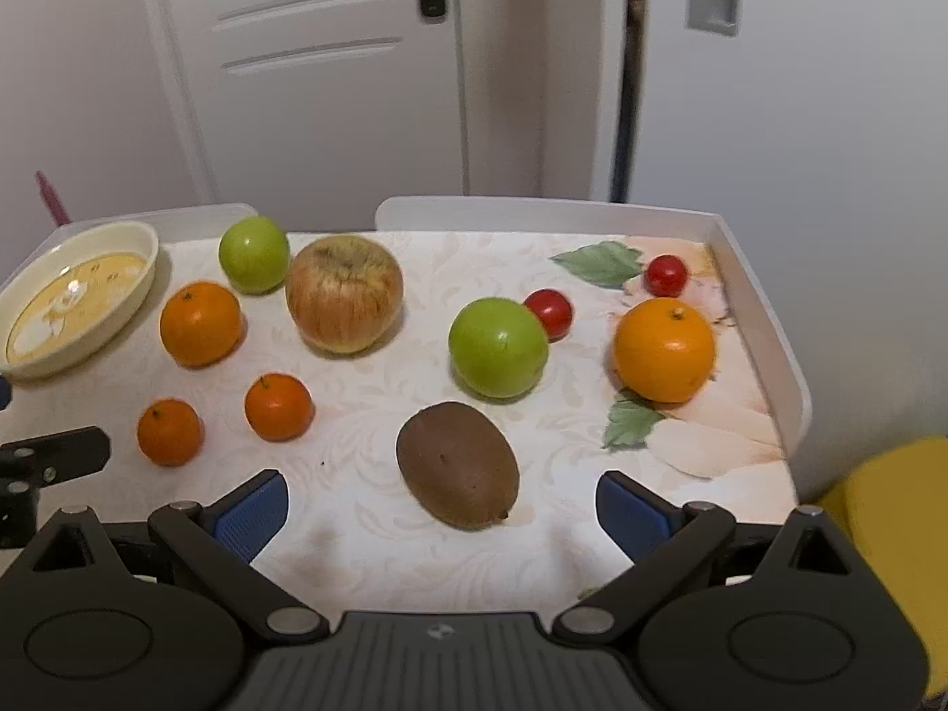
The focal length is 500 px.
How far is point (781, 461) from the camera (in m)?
0.21
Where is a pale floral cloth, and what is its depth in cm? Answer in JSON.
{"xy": [736, 387], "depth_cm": 25.2}
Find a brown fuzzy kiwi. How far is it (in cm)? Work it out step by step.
Location: (457, 473)
Opposite edges: (416, 413), (502, 521)
Span in the image = sqrt((502 - 416)**2 + (521 - 413)**2) = 138 px
Real span ~ 6.0 cm
Depth = focal length * real span / span in the image = 500 * 6.0 / 138 = 21.7 cm
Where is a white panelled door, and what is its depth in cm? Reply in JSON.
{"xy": [325, 45], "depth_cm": 93.4}
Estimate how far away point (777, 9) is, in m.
0.23
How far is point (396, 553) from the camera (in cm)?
20.9
